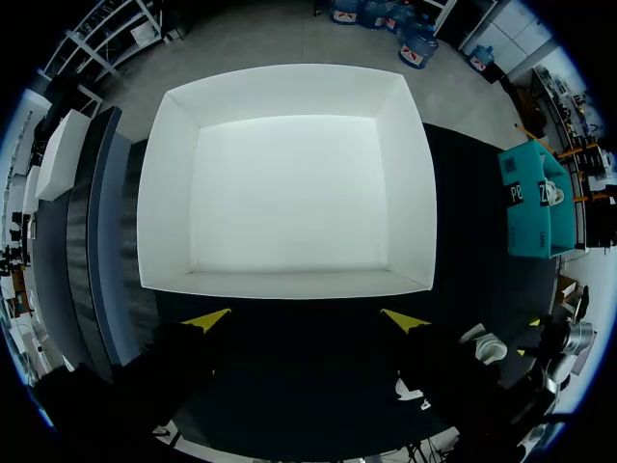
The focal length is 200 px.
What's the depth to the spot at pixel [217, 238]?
34.4 cm
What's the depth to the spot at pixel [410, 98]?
20.8 cm
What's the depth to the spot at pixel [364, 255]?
34.6 cm
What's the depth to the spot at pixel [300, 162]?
34.5 cm
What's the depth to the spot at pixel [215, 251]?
34.4 cm
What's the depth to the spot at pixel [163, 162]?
24.6 cm
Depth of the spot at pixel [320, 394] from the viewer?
34.7 cm
